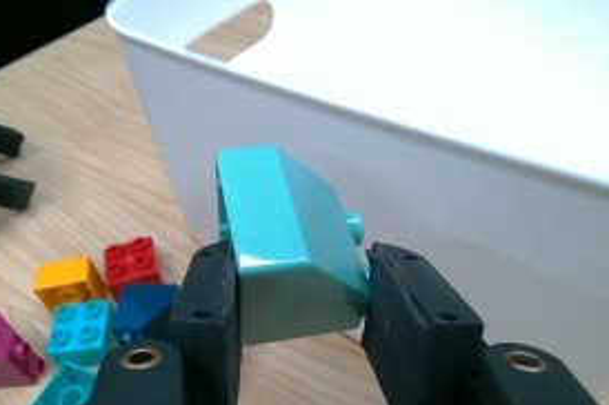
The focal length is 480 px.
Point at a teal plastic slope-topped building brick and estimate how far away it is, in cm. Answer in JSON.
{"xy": [292, 252], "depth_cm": 9.4}
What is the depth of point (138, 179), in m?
0.38
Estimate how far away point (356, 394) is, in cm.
24.0
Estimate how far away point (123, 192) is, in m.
0.37
